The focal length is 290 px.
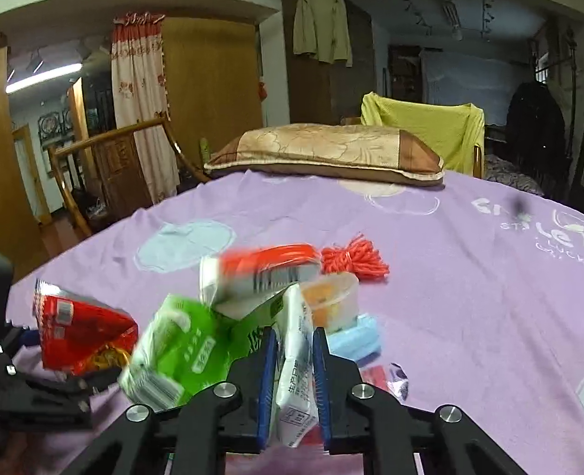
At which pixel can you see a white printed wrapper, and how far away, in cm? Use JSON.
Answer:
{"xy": [295, 365], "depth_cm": 10.2}

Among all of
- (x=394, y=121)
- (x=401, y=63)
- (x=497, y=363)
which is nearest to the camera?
(x=497, y=363)

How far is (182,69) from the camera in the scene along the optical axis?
177.1 centimetres

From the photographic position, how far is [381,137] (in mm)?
632

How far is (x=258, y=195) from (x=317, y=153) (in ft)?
0.624

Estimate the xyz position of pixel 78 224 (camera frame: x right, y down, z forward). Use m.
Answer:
(-0.691, -0.058, 0.741)

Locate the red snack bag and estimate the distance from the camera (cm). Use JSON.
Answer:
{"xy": [79, 328], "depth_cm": 18.1}

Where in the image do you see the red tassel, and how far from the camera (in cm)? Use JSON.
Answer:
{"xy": [353, 261], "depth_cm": 29.3}

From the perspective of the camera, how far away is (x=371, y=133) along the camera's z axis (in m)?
0.650

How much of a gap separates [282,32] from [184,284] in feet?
8.723

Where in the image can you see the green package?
(177, 351)

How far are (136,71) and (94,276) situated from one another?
1777mm

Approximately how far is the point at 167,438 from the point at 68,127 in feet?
18.977

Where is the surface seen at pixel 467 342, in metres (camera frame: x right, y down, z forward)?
(0.157, 0.090, 0.208)

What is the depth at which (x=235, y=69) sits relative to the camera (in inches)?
86.45

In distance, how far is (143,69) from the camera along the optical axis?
1.505m

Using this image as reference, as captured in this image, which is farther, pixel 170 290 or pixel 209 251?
pixel 209 251

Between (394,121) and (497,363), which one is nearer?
(497,363)

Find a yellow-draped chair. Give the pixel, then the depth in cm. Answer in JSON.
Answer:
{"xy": [433, 129], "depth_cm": 110.3}

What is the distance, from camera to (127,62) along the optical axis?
54.50 inches

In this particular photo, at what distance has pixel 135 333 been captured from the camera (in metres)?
0.229

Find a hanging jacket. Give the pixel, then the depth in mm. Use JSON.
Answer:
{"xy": [321, 24], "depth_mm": 1871}

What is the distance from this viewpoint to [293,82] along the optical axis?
2344 mm
